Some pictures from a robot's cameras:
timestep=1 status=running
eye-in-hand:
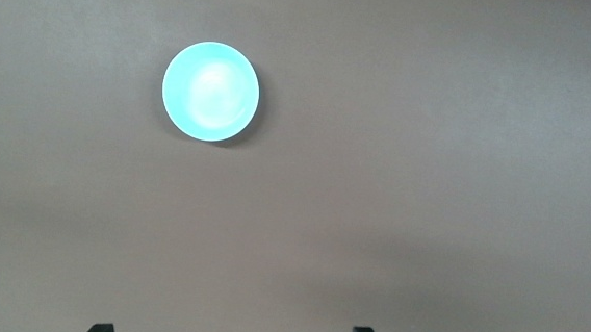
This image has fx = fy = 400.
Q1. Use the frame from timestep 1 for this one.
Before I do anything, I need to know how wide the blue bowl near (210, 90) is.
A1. 12.3 centimeters

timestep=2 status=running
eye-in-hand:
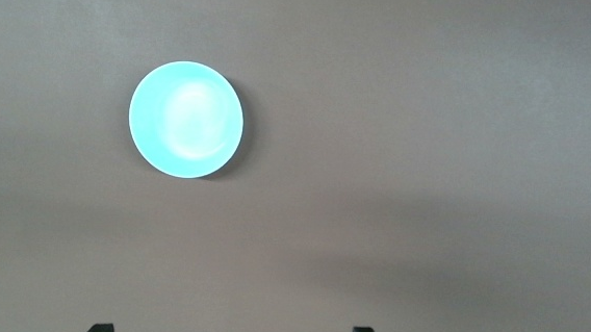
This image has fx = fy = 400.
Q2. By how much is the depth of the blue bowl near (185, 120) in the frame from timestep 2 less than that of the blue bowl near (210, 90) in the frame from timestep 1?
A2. 7.9 centimeters

